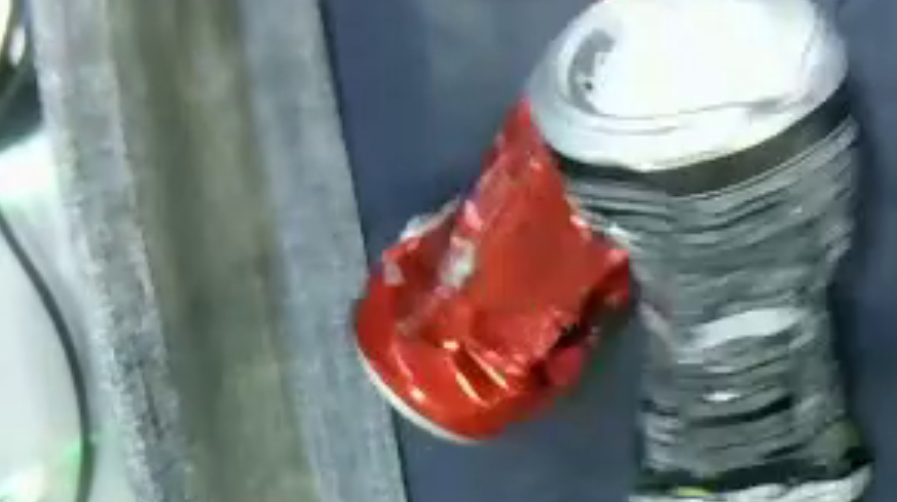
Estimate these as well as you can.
the red can @ (491, 291) breadth	6cm.
the silver can @ (719, 275) depth	24cm.
the basket @ (183, 275) ↔ the silver can @ (719, 275) distance	13cm.
